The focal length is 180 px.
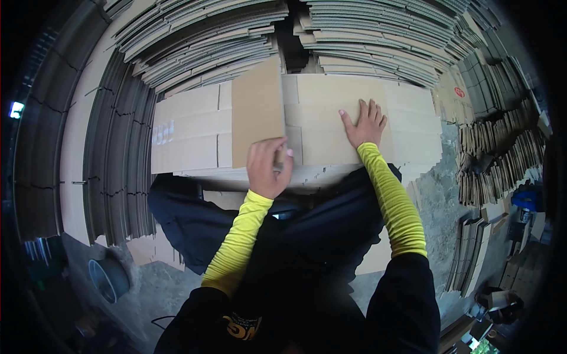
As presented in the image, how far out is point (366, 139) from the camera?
43.4 centimetres

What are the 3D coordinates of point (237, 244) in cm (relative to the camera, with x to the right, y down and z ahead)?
(-9.2, 13.8, 37.1)

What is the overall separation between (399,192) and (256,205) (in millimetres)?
307

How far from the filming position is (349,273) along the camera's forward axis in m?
0.435

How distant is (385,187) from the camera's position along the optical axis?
0.351 m

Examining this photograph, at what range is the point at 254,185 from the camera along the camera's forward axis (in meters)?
0.381

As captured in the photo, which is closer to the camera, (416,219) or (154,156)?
(416,219)

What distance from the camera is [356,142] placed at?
1.457ft

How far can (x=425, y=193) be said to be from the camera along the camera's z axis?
3.531 feet

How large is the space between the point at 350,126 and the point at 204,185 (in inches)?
24.66

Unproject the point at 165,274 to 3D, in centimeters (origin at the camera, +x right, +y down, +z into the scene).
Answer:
(-88.0, 72.7, 105.3)

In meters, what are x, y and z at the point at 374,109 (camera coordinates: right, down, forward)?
(0.270, -0.204, 0.441)

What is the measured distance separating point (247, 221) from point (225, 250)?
0.085 metres

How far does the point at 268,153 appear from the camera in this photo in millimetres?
336

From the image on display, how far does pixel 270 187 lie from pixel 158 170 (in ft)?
1.361

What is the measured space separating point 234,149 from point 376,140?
1.294 feet

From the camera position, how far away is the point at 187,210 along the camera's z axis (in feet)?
1.572

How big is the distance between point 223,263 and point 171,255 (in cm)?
88.4

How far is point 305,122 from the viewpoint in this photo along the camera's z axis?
47.4 cm
